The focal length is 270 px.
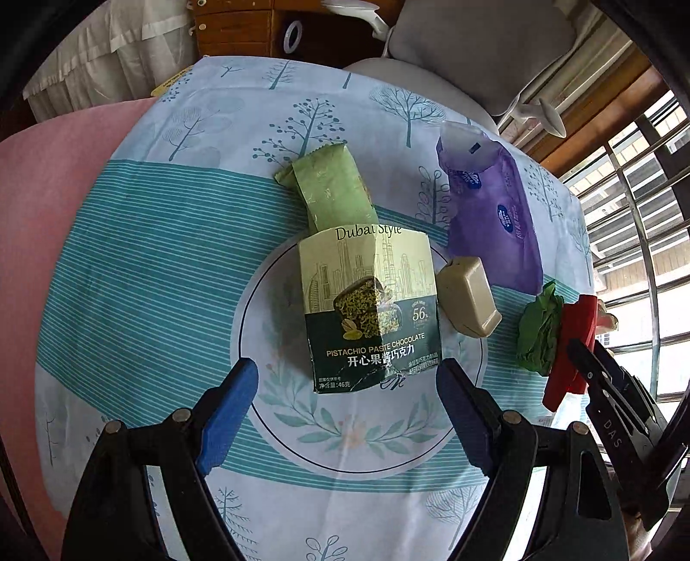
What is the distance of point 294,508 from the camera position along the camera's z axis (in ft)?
0.481

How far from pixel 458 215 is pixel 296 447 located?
0.233 m

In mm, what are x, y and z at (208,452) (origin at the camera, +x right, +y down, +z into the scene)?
(-42, 49, 63)

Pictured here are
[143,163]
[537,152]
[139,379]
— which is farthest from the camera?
[537,152]

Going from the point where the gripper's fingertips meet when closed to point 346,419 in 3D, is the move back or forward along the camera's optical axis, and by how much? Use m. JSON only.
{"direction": "forward", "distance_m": 0.040}

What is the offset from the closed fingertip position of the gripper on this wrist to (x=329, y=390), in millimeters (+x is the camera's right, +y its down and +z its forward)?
(-8, 22, 15)

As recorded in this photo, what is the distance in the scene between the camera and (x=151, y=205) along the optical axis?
0.576 feet

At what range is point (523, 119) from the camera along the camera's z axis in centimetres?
53.0

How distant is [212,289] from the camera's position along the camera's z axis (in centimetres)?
17.3

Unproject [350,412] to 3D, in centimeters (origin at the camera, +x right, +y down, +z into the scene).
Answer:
(0.5, 8.4, 17.2)

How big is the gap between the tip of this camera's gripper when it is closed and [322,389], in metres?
0.030

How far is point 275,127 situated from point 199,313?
18.3 cm

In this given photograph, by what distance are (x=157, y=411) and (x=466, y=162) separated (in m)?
0.299

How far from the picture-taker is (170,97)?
0.202m

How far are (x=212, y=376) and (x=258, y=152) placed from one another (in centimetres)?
18.7

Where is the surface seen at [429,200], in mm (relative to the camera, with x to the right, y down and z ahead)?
(78, -84, 225)

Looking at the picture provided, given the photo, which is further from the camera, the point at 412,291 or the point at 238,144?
the point at 238,144

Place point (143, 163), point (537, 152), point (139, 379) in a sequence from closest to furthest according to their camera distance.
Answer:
point (139, 379) → point (143, 163) → point (537, 152)

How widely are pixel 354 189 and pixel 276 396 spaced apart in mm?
153

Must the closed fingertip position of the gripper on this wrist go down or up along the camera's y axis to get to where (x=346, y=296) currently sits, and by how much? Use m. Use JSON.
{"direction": "up", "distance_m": 0.032}

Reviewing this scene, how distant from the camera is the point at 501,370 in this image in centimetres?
20.2

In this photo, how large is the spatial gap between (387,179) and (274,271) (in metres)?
0.129

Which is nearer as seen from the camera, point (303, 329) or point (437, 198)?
point (303, 329)

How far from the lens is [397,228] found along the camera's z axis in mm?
150

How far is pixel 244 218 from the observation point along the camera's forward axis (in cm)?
18.8

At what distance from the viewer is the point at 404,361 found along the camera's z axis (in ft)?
0.489

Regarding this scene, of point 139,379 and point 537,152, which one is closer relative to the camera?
point 139,379
